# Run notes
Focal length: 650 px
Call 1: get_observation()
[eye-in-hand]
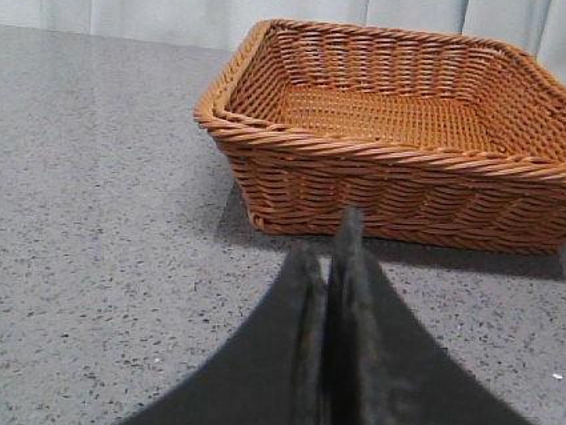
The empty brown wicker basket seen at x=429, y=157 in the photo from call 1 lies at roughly 30.0 cm from the camera.
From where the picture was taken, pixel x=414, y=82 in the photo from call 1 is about 60.2 cm away.
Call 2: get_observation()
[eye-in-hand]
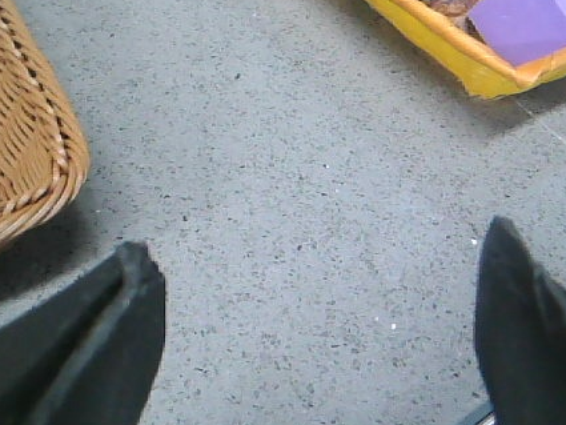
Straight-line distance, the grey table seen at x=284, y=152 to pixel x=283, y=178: 2.0 cm.
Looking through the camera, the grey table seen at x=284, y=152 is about 38.2 cm away.
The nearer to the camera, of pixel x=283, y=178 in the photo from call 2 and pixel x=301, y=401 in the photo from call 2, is pixel x=301, y=401 in the photo from call 2.
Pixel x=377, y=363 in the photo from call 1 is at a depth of 7.9 cm.
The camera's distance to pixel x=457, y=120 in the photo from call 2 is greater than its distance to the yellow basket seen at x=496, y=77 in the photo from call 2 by 5.4 cm.
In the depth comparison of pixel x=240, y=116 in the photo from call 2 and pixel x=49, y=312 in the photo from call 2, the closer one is pixel x=49, y=312 in the photo from call 2.
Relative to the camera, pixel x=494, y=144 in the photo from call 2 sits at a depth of 39.7 cm.
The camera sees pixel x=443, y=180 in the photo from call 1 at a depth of 31.0 cm.
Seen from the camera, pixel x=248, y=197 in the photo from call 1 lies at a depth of 34.7 cm.
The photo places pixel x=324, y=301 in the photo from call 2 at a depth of 32.4 cm.
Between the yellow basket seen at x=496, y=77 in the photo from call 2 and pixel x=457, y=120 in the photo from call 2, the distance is 5.7 cm.
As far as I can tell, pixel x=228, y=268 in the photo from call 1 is 32.5 cm from the camera.
